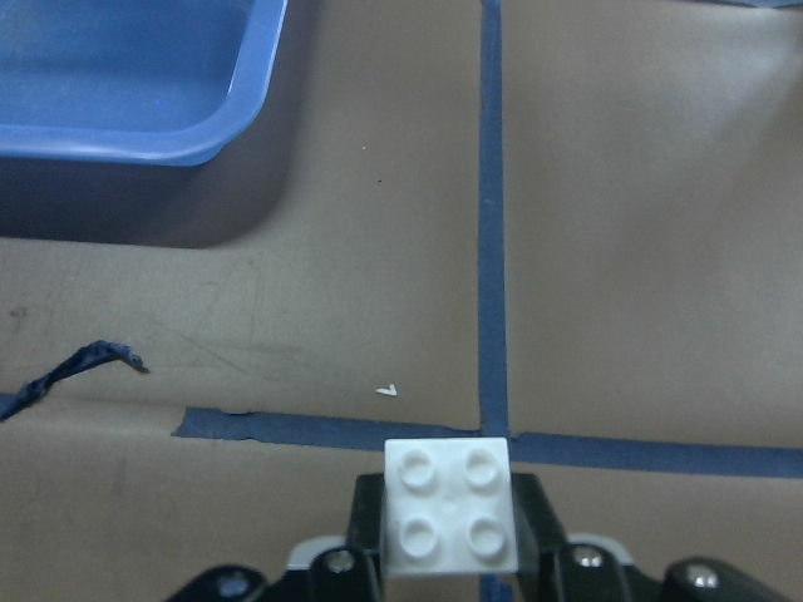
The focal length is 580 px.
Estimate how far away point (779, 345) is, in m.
0.21
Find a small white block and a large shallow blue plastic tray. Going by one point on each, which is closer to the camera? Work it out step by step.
Small white block: pixel (449, 526), depth ≈ 14.1 cm
Large shallow blue plastic tray: pixel (109, 80), depth ≈ 26.3 cm
Depths: 14.1 < 26.3
Answer: small white block
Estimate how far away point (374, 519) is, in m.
0.13
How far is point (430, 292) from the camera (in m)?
0.22
